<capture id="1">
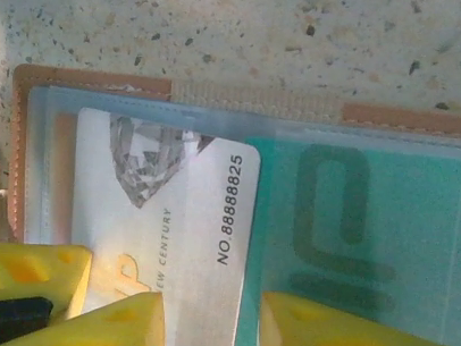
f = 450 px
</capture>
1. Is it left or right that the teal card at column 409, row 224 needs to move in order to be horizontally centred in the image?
left
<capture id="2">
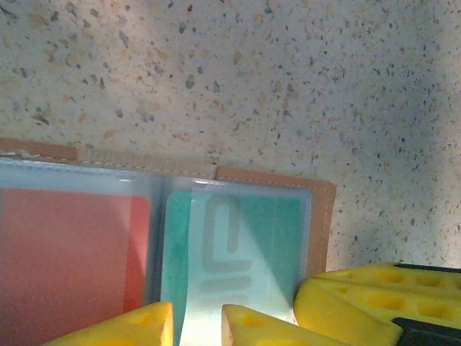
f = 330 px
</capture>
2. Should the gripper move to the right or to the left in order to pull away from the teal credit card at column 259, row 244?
left
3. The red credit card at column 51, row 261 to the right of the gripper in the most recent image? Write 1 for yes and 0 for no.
0
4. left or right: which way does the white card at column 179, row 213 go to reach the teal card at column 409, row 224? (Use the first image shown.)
right
